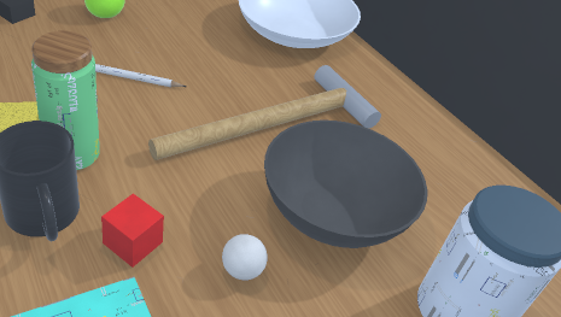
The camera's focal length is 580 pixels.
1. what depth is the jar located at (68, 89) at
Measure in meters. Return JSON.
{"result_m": 0.544}
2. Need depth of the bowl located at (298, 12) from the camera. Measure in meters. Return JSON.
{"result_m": 0.952}
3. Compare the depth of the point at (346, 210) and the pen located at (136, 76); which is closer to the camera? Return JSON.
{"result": "point at (346, 210)"}
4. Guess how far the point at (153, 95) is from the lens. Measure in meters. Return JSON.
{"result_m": 0.745}
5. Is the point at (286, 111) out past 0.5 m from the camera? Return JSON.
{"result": true}
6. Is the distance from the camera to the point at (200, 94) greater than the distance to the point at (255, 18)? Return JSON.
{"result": false}
